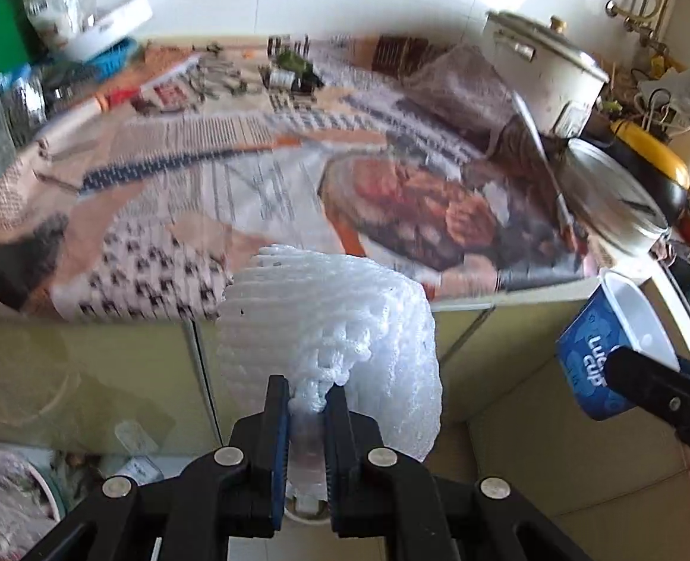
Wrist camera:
The camera depth at the surface at column 310, row 12 is 548 millimeters.
Of the surface at column 20, row 140 and the surface at column 49, row 269, nearest the camera position is the surface at column 49, row 269.
Along the optical axis, the surface at column 330, row 209 is offset behind the surface at column 52, row 287 by 114 millimeters.
In this image, the depth of the surface at column 312, row 425 is roughly 102 millimeters.
From where the picture was taken, the surface at column 262, row 115 is about 414 millimeters away.
Taking depth into account, the surface at column 330, row 209 and the surface at column 20, row 140 are 363 millimeters apart.
